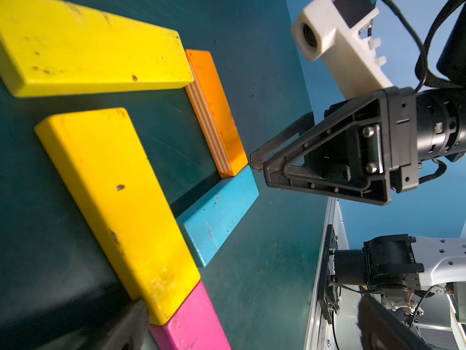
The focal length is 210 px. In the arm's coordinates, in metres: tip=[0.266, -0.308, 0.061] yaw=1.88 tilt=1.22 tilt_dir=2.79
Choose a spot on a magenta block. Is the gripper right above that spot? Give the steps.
Magenta block: at (192, 332)
Spot straight below the gripper: (195, 290)
Error right in the image ≈ 0.001 m
Error up in the image ≈ -0.018 m
Image right, in the arm's axes = (cos(yaw), sin(yaw)) = (cos(1.88), sin(1.88)) = (-0.304, 0.953)
Image up, in the arm's axes = (-sin(yaw), cos(yaw)) = (-0.953, -0.304)
Move = error right × image right + error up × image up = 0.001 × (-0.304, 0.953) + (-0.018) × (-0.953, -0.304) = (0.017, 0.006) m
New position = tip + move = (0.266, -0.308) + (0.017, 0.006) = (0.283, -0.302) m
Distance to move = √(0.017² + 0.006²) = 0.018 m
Lined up (within 0.02 m)? 0.018 < 0.02, so yes
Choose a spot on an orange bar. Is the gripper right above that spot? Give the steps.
Orange bar: at (204, 90)
Spot straight below the gripper: (195, 290)
Error right in the image ≈ -0.011 m, after correcting for the viewing angle (in raw pixels, the point is right of the landing spot)
Error up in the image ≈ 0.115 m
Image right, in the arm's axes = (cos(yaw), sin(yaw)) = (cos(1.88), sin(1.88)) = (-0.304, 0.953)
Image up, in the arm's axes = (-sin(yaw), cos(yaw)) = (-0.953, -0.304)
Move = error right × image right + error up × image up = -0.011 × (-0.304, 0.953) + 0.115 × (-0.953, -0.304) = (-0.106, -0.045) m
New position = tip + move = (0.266, -0.308) + (-0.106, -0.045) = (0.160, -0.353) m
Distance to move = √((-0.106)² + (-0.045)²) = 0.115 m
Lined up (within 0.02 m)? 0.115 ≥ 0.02, so no
